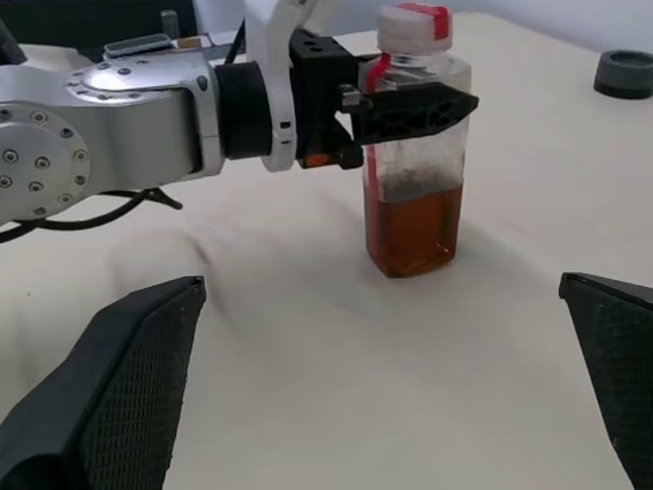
Question: I'm wondering how far the surface at 127,354 is from the drink at 415,226.
Answer: 267 millimeters

Question: Quick one: depth of the bottle at 415,148?
Answer: 293 millimeters

Question: In this picture, how far from the camera is the drink at 415,226?
Answer: 322 millimeters

Question: Looking at this photo, what's the depth of the surface at 358,287?
Answer: 339 millimeters

Question: Let me know the depth of the surface at 107,255.
Answer: 375 millimeters

Question: Who's farther from the camera here, the surface at 388,167 or the surface at 127,354?
Answer: The surface at 388,167

Question: How far do you reckon the surface at 358,287 is from the bottle at 415,148?
Answer: 97 millimeters

Question: what's the real distance the surface at 388,167 to the surface at 449,319
Answer: 96 millimeters

